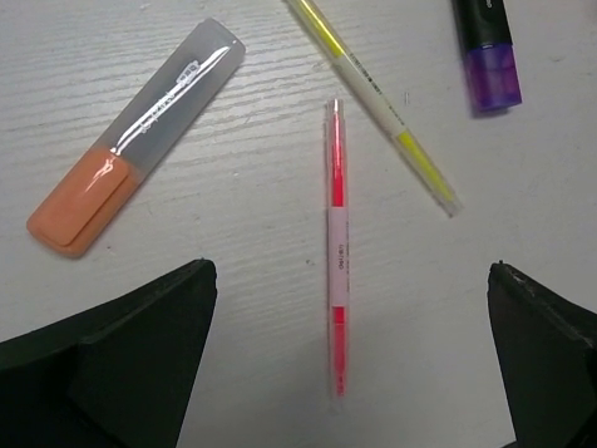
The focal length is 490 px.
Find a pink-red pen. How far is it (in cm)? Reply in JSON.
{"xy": [335, 126], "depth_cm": 24.1}
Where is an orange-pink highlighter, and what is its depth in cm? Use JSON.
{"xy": [70, 218], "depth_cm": 19.4}
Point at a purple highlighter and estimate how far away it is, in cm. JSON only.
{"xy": [480, 13], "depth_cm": 25.6}
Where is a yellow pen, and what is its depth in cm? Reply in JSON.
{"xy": [349, 68], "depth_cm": 24.3}
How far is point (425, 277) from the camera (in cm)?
26.1
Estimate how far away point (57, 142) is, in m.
0.204
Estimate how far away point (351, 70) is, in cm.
24.4
